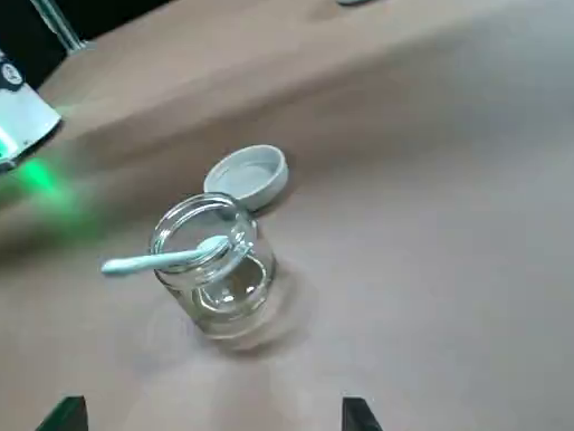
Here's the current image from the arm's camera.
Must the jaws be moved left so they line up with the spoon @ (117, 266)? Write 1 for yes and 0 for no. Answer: 1
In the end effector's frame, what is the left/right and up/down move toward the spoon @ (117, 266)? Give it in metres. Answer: Go 0.066 metres left and 0.032 metres up.
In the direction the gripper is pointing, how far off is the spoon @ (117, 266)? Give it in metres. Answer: Roughly 0.106 metres ahead of the tips.
